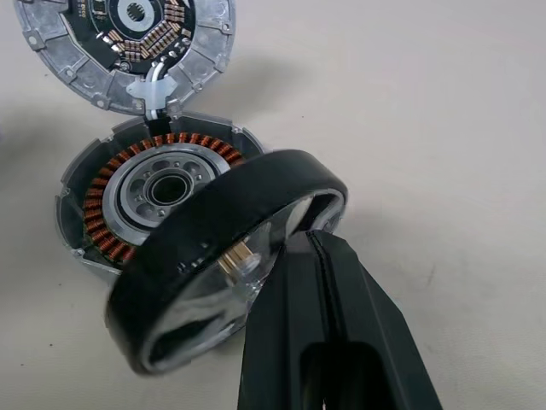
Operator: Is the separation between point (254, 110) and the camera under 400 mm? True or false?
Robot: true
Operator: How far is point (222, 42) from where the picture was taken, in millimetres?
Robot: approximately 171 mm
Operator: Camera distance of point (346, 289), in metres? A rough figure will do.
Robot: approximately 0.07 m
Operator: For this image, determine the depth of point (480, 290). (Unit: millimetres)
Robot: approximately 152 mm
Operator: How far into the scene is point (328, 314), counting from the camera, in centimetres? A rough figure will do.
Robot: approximately 6 cm
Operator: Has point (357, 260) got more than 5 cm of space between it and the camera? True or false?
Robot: true
